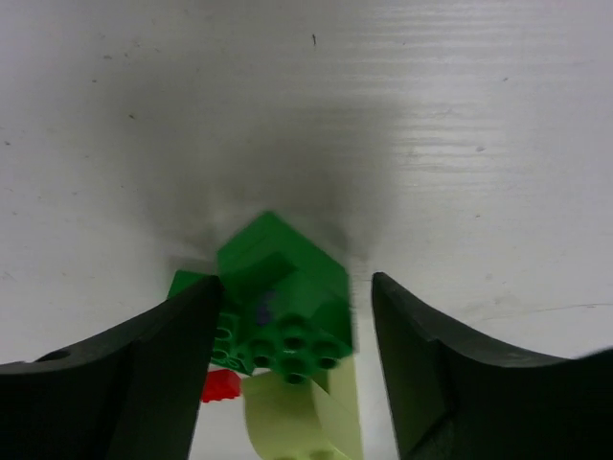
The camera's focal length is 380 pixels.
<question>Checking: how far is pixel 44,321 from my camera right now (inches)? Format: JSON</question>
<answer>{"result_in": 7.4}</answer>
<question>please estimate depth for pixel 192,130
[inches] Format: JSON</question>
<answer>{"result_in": 4.8}</answer>
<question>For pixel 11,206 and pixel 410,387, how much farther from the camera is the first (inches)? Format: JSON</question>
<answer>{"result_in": 1.8}</answer>
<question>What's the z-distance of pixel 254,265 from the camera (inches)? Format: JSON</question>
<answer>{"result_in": 5.3}</answer>
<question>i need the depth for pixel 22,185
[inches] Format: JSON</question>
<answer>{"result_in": 5.3}</answer>
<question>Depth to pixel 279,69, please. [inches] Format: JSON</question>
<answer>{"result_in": 4.3}</answer>
